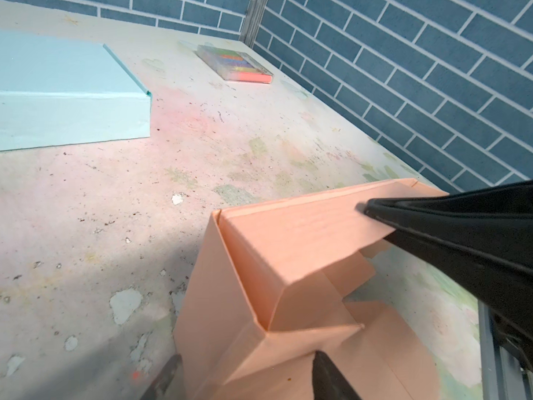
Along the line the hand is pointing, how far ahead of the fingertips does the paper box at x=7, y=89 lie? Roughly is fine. 14 centimeters
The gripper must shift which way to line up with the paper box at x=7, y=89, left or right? left
